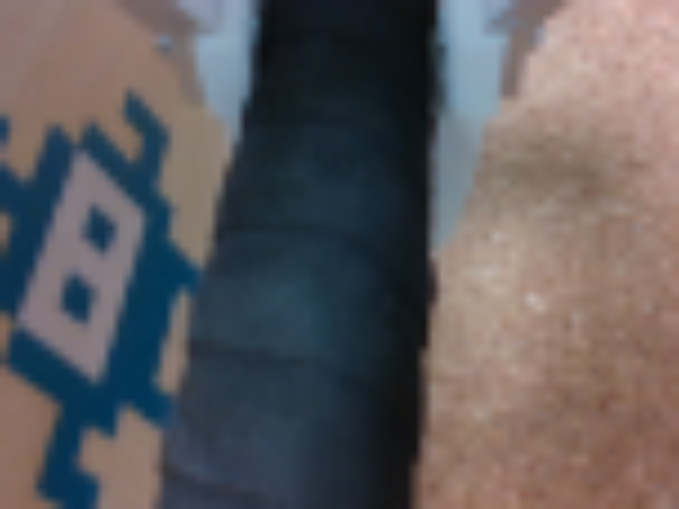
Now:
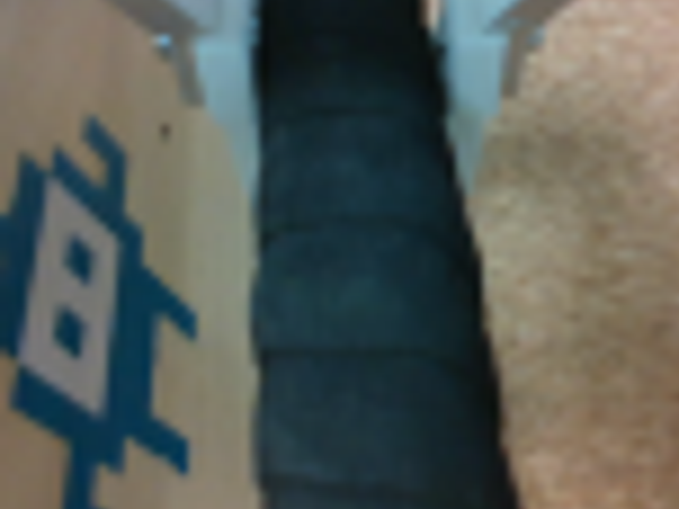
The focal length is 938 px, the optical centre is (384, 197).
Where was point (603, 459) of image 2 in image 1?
out of view
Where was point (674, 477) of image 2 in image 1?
out of view
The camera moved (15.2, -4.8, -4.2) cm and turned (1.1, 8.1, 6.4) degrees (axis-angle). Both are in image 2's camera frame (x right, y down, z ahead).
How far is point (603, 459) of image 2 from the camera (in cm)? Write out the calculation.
In image 1: out of view, so can't triangulate
Depth ~ 24.6 cm
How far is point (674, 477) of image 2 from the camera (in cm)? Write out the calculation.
In image 1: out of view, so can't triangulate
Depth ~ 23.8 cm
